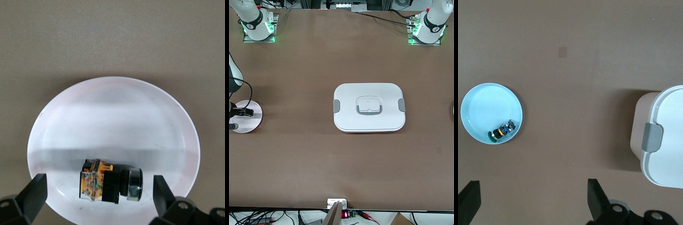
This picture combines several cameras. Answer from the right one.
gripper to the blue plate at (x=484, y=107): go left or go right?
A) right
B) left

B

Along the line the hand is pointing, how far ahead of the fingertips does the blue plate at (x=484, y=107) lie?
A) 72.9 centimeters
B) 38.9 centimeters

B

